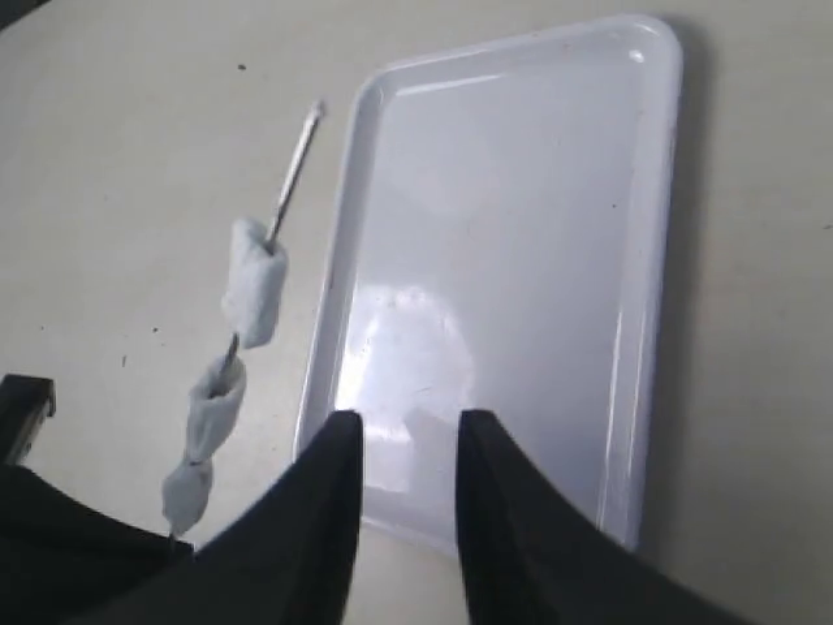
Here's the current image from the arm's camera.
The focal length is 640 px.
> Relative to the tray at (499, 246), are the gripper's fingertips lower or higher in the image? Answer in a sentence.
In the image, the gripper's fingertips appear lower than the tray at (499, 246).
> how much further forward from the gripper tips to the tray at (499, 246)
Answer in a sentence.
Along the tool axis, the tray at (499, 246) sits beyond the tool tip by 8.5 inches.
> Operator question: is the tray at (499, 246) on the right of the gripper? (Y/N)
Y
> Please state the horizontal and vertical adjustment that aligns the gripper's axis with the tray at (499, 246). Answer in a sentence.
It's 1.9 inches to the right and 1.0 inches down in the gripper's frame.
